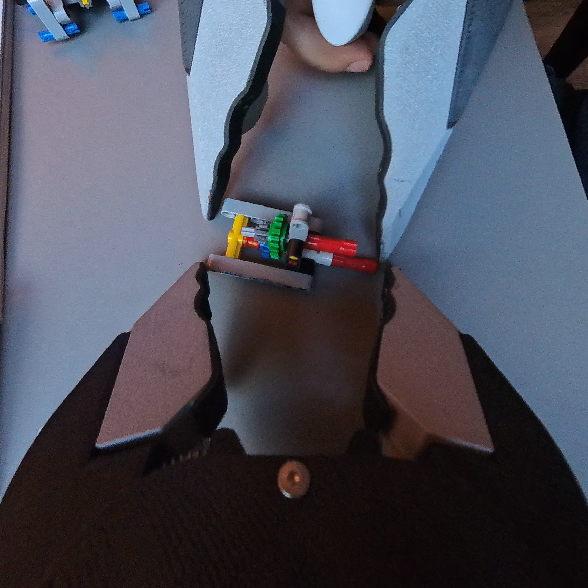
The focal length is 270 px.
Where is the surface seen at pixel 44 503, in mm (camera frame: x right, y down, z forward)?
(-46, 38, 51)

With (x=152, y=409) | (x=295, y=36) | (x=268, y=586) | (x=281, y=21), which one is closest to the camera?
(x=268, y=586)

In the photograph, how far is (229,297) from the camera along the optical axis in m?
0.15

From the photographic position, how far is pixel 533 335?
0.14 meters

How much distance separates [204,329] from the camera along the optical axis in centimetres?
9.0

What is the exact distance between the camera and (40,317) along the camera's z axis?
0.15 m

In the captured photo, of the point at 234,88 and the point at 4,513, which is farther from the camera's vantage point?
the point at 234,88

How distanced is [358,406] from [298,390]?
0.102 feet

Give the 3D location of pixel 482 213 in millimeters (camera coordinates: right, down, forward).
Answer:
(110, -47, 156)

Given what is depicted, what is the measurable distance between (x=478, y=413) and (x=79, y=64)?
0.28m

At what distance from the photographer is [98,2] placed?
0.19m

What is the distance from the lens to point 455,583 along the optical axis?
40 millimetres

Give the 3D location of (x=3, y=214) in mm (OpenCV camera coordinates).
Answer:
(-166, -46, 157)

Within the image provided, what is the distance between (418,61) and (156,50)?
179 mm

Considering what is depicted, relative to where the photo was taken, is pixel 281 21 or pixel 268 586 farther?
pixel 281 21

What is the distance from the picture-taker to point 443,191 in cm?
15.9

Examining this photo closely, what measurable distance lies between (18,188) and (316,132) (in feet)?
0.59

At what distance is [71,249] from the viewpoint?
15.3cm

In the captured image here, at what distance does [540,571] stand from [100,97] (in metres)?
0.27

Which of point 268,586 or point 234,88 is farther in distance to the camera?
point 234,88

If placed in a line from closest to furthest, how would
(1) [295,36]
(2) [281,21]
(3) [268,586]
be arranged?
(3) [268,586], (2) [281,21], (1) [295,36]

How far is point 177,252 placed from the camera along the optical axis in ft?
0.50

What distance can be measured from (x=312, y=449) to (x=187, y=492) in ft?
0.32
